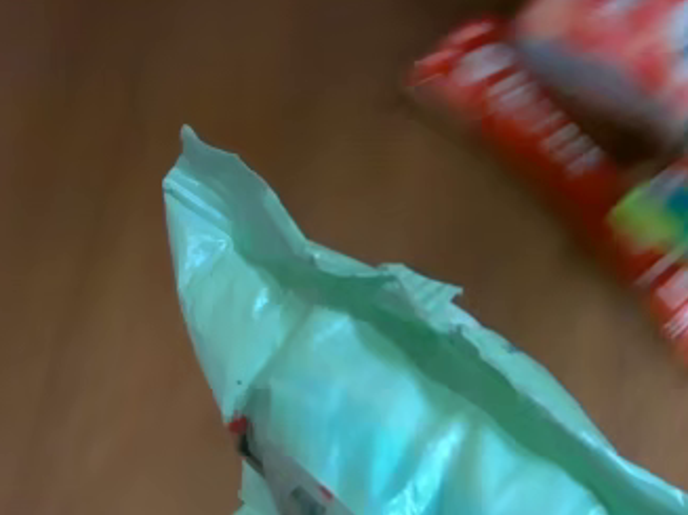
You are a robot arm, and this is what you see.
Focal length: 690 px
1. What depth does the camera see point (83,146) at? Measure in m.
0.338
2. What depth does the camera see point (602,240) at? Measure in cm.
25.2
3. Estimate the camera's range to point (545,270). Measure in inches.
10.1
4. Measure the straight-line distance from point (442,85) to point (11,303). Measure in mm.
217
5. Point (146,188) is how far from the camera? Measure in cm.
32.1
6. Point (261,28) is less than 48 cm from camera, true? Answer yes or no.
yes
